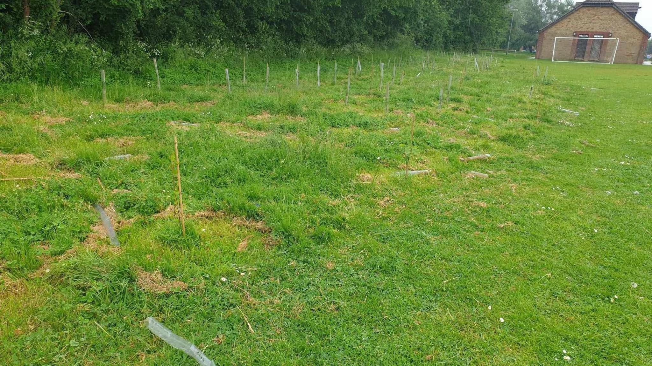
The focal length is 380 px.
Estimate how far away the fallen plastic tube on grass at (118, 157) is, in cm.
546.9
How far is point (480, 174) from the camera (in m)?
6.301
